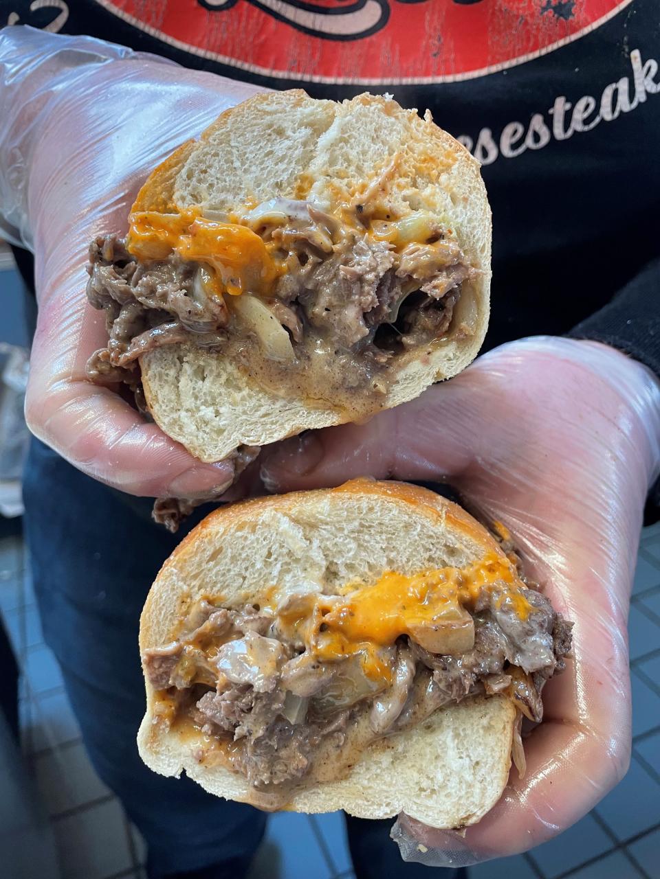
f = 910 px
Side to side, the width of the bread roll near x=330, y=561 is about 0.091m.
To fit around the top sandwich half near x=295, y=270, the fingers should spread 0.100m.
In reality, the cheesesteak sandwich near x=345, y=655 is 0.097m wide.
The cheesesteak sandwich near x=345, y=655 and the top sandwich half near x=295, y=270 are 0.086m apart.
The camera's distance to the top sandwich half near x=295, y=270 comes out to 0.203m.
